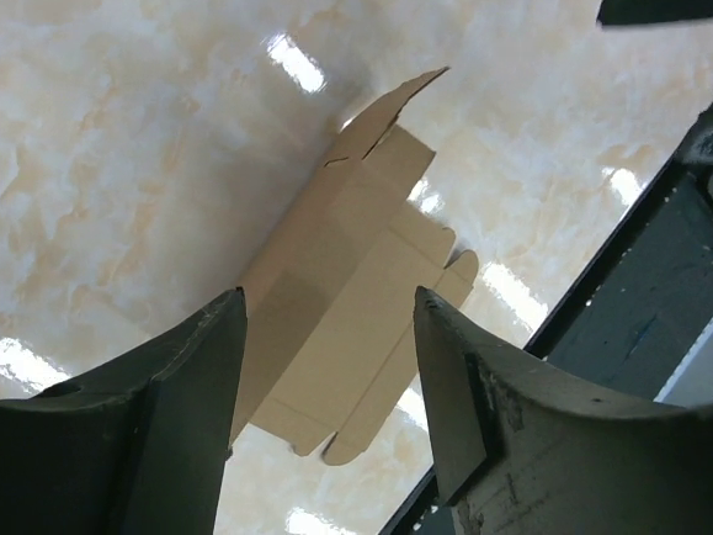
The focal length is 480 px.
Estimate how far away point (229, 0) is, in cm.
24.2
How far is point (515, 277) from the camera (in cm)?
33.0
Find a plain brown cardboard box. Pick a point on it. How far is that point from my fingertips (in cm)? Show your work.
Where the fingertips would meet: at (328, 302), depth ≈ 14.9 cm
Plain brown cardboard box: at (356, 365), depth ≈ 29.9 cm
Ahead = object depth - fingertip depth = 29.9 - 14.9 = 15.0 cm
Right of the fingertips ≈ 1.8 cm
Down from the fingertips ≈ 5.9 cm
Straight-line distance = √(ahead² + right² + down²) = √(15.0² + 1.8² + 5.9²) = 16.2 cm
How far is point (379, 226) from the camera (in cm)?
19.2
